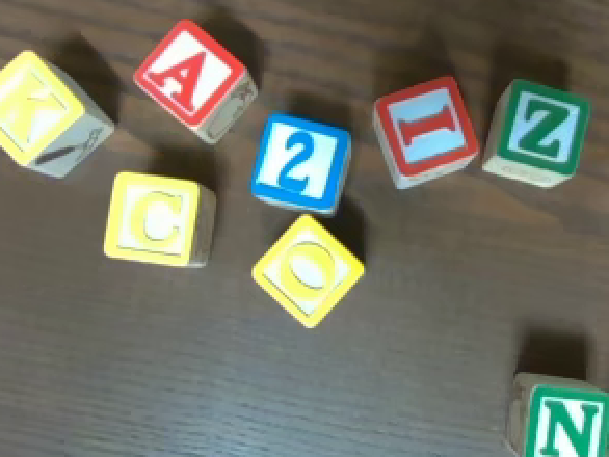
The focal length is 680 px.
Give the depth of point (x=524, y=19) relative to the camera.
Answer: ~0.268 metres.
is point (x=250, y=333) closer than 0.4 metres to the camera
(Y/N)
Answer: Y.
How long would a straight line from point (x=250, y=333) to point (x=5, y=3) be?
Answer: ~0.161 metres.
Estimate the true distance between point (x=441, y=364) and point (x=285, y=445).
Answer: ~0.069 metres.
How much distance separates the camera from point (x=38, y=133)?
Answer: ~0.250 metres.
